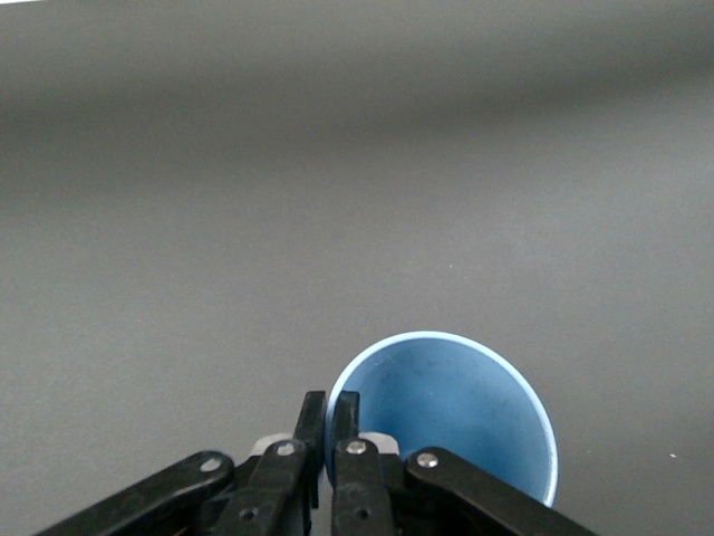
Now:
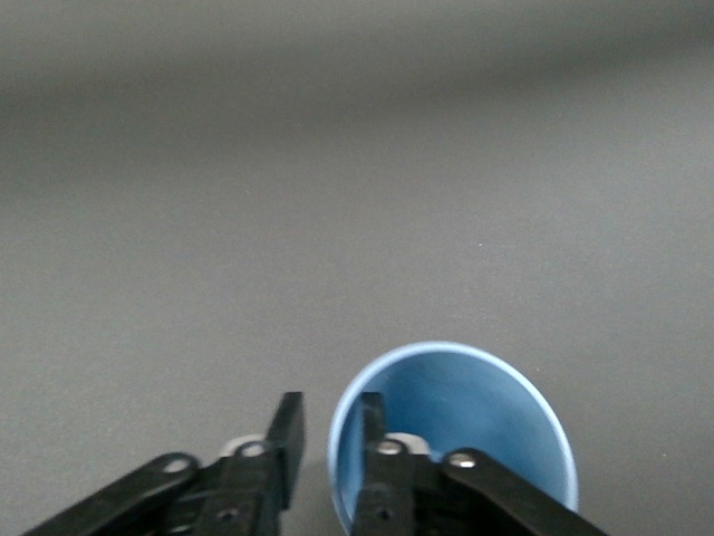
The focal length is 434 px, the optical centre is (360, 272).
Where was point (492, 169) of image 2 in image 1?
[470, 192]
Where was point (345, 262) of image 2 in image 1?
[334, 277]
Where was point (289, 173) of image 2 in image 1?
[285, 191]
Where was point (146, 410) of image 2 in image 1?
[158, 406]
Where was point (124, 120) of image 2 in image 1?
[132, 135]
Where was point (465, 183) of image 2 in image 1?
[445, 205]
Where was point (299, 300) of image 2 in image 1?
[293, 311]
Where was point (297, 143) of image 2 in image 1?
[293, 162]
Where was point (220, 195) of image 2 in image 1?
[222, 211]
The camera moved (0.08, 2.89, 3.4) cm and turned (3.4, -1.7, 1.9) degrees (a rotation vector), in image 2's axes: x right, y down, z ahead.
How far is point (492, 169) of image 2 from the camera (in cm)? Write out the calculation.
Same point in image 1: (470, 192)
Lens distortion: small
With the camera's turn undone = (470, 192) rotated by (-3.4, 1.7, -1.9) degrees = (480, 214)
Shift in y = 214 - 169 = 45 px
Pixels from centre = 214 - 272 = -58 px
Depth = (focal length * move down - pixels from centre * move ahead) / shift = (434 * 2.89 - (-58) * 3.4) / 45 = (1254.26 - (-197.2)) / 45 = 1451.46 / 45 = 32.3 cm
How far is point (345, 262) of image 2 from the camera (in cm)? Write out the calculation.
Same point in image 1: (334, 277)
Lens distortion: small
With the camera's turn undone = (334, 277) rotated by (-3.4, 1.7, -1.9) degrees = (347, 303)
Shift in y = 303 - 262 = 41 px
Pixels from centre = 303 - 272 = 31 px
Depth = (focal length * move down - pixels from centre * move ahead) / shift = (434 * 2.89 - 31 * 3.4) / 41 = (1254.26 - 105.4) / 41 = 1148.86 / 41 = 28.0 cm
